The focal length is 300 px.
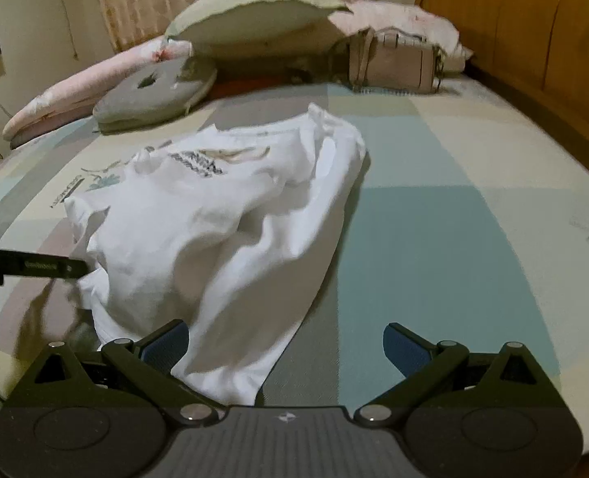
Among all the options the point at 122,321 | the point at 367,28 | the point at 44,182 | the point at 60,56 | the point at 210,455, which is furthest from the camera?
the point at 60,56

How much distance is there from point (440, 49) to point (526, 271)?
0.577m

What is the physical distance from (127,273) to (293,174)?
0.185 m

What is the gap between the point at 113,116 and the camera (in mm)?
594

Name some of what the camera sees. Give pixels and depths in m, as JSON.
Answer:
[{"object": "white T-shirt", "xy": [223, 234], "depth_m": 0.192}, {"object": "patchwork bedsheet", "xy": [440, 186], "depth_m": 0.323}]

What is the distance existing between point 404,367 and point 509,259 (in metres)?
0.202

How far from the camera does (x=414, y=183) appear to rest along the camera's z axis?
332 millimetres

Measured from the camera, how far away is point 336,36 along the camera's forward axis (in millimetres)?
677

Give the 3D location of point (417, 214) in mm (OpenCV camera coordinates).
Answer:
(125, -26, 291)

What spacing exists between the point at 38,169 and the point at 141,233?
28.95 inches

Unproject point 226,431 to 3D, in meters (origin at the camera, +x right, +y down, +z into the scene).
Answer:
(-0.013, 0.037, 0.049)

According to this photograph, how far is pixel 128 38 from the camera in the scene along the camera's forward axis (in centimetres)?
195.9

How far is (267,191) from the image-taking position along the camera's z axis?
0.793 feet

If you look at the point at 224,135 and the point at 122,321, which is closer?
the point at 122,321

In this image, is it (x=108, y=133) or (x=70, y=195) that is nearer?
(x=70, y=195)

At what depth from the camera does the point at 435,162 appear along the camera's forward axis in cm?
36.6

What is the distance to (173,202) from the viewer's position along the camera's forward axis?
18.8cm

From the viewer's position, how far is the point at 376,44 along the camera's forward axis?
583 millimetres
